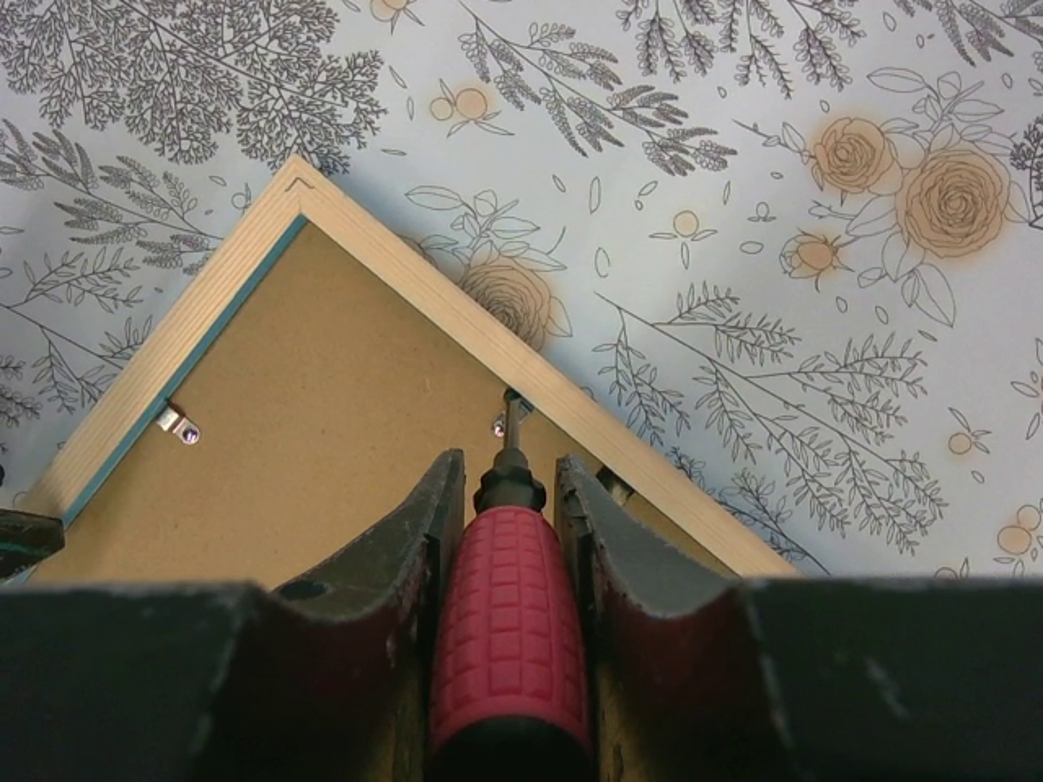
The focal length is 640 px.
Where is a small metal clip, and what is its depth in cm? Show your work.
Pixel: (171, 419)
Opposite edges: (162, 414), (198, 438)
Apparent size = sqrt((198 - 162)**2 + (438 - 414)**2) = 43 px
True size ~ 1.5 cm
Distance from the camera = focal length * true size / apparent size = 640 * 1.5 / 43 = 22.3 cm
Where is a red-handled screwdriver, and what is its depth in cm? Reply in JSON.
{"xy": [509, 683], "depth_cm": 8.3}
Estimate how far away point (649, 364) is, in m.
0.237
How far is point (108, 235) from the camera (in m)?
0.236
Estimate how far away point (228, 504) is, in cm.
23.2
